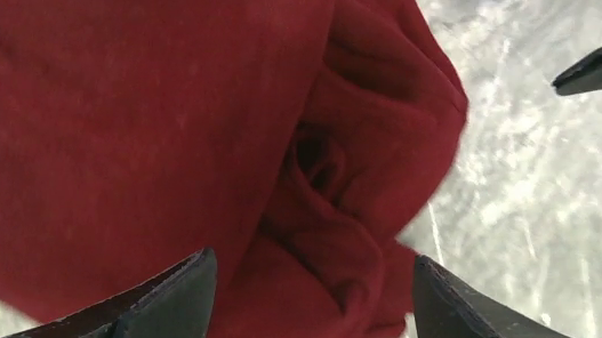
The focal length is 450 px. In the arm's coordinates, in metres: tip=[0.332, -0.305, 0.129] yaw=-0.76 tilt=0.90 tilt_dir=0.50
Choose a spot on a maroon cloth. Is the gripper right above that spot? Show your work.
Maroon cloth: pixel (178, 94)
Where the gripper would land: (268, 242)
Error right in the image ≈ -0.042 m
Error up in the image ≈ 0.060 m
Image right, in the arm's axes = (cos(yaw), sin(yaw)) = (cos(-0.76), sin(-0.76)) = (0.725, -0.689)
Image up, in the arm's axes = (-sin(yaw), cos(yaw)) = (0.689, 0.725)
Move = error right · image right + error up · image up = -0.042 · (0.725, -0.689) + 0.060 · (0.689, 0.725) = (0.011, 0.072) m
Goal = tip + move = (0.332, -0.305) + (0.011, 0.072) = (0.343, -0.233) m
Length of the move = √(0.011² + 0.072²) = 0.073 m
Lined up (within 0.02 m)? 0.073 ≥ 0.02, so no
